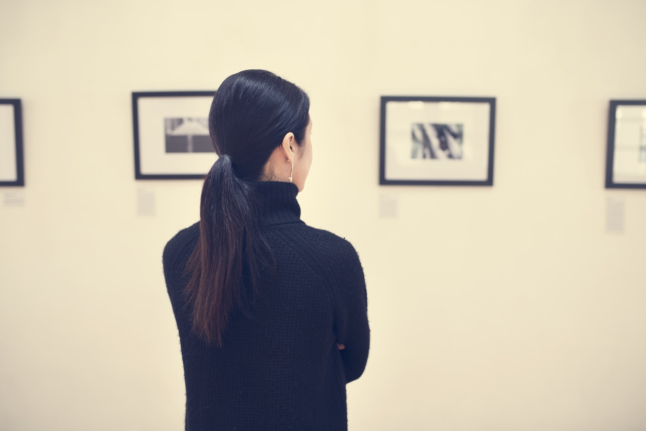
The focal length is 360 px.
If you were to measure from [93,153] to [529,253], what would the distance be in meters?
2.18

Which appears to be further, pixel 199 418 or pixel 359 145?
pixel 359 145

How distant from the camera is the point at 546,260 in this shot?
175cm

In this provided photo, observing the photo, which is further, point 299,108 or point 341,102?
point 341,102

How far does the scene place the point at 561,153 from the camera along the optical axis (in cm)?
172

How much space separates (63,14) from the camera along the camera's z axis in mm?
1724

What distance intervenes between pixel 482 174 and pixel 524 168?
0.21 metres

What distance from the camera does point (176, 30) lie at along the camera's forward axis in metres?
1.71

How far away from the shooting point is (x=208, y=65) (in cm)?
171

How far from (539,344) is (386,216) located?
3.24 feet

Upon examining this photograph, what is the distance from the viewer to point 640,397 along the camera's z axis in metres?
1.78

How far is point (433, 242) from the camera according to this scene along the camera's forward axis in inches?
68.9

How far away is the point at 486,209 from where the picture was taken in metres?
1.74

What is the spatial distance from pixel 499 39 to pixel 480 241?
0.95m

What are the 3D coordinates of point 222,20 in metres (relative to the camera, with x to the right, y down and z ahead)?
(-0.47, -0.92, 1.69)

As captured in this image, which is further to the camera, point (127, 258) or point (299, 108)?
point (127, 258)

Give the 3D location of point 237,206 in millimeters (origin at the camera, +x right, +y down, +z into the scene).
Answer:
(-163, -18, 687)

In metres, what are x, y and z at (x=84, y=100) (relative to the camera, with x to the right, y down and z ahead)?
(-1.15, -0.56, 1.74)

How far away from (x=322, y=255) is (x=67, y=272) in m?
1.70

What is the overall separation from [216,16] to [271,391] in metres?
1.66

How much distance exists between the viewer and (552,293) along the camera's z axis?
1763 millimetres
